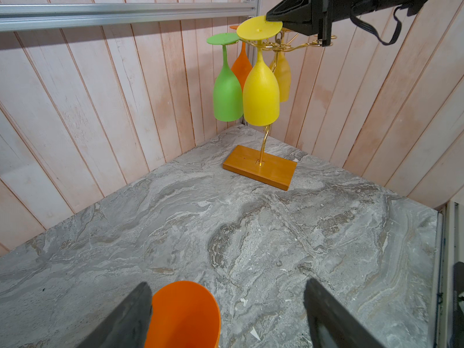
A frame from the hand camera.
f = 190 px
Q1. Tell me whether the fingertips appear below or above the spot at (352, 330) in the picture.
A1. above

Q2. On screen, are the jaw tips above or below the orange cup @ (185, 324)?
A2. above

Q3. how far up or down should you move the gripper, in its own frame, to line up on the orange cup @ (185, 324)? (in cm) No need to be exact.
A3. 18 down

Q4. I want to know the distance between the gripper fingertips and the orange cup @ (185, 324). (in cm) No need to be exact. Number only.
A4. 20

